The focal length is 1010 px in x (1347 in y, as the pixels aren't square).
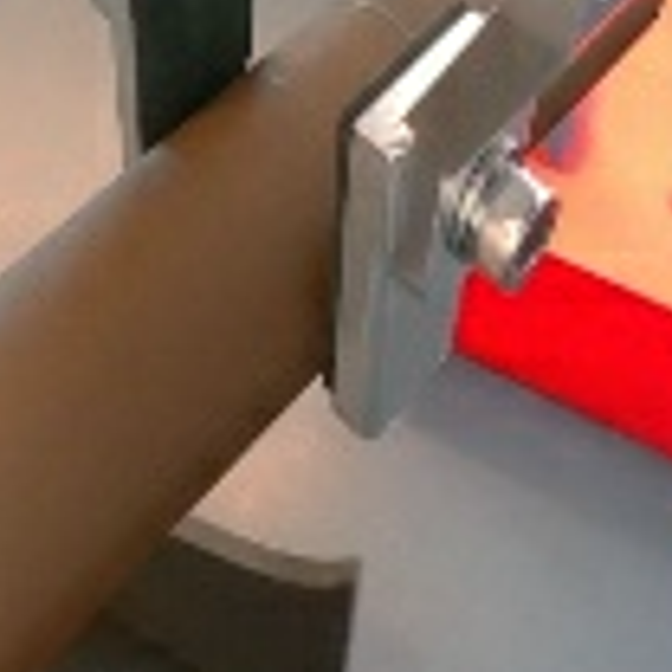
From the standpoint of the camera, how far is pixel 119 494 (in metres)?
0.114

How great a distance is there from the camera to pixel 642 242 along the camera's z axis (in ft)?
1.150

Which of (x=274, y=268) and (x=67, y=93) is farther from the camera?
(x=67, y=93)

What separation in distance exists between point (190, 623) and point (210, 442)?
7.02 inches

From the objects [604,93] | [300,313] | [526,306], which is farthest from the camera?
[604,93]

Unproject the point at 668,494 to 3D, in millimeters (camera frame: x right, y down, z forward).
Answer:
(115, 42, 361)

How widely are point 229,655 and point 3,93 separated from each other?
0.816 feet

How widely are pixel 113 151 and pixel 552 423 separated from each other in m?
0.201

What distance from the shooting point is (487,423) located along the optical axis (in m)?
0.371

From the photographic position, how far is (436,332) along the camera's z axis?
0.433 feet

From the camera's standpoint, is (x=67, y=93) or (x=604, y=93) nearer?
(x=604, y=93)

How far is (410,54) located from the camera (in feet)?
0.375

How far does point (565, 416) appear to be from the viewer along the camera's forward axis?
1.232 feet

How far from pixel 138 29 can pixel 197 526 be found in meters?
0.158

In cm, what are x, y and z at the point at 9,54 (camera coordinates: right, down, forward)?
(-15.0, -9.7, 46.1)

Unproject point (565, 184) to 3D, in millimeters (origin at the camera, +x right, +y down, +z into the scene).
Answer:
(78, -39, 363)

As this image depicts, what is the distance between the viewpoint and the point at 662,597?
1.111 feet

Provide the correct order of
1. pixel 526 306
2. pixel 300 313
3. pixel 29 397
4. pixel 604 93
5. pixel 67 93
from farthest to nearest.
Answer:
pixel 67 93 > pixel 604 93 > pixel 526 306 > pixel 300 313 > pixel 29 397

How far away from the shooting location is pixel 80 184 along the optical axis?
0.420 meters

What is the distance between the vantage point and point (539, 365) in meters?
0.374

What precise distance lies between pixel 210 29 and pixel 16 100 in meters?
0.335

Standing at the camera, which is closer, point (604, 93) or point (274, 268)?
point (274, 268)

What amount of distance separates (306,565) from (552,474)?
5.27 inches
